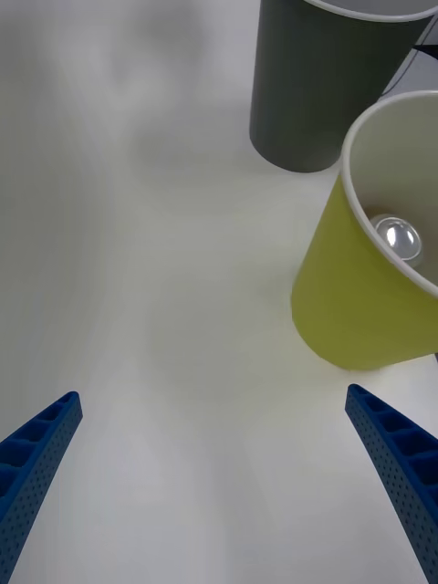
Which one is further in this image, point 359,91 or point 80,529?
point 359,91

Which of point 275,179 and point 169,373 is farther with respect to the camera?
point 275,179

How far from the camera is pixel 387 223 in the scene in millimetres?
385

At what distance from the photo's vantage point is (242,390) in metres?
0.413

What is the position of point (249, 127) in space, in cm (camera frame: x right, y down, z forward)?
(5.6, -27.5, 58.6)

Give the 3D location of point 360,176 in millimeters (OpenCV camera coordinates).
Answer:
(139, -113, 341)

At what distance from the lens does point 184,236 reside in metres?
0.496

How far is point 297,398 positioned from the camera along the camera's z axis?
0.414m

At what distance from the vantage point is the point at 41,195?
493 mm

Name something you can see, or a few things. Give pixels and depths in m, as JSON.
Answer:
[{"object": "can", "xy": [398, 239], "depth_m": 0.373}, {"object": "green bin", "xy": [364, 293], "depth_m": 0.277}]

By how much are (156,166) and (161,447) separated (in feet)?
1.295

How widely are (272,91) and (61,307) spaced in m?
0.385

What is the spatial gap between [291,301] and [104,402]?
0.833ft

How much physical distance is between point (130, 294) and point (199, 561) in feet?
0.962

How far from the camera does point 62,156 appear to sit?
1.733 feet

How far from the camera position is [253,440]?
391 mm

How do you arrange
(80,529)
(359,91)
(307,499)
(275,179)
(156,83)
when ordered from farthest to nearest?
(156,83) → (275,179) → (359,91) → (307,499) → (80,529)

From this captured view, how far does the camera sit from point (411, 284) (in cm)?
22.3
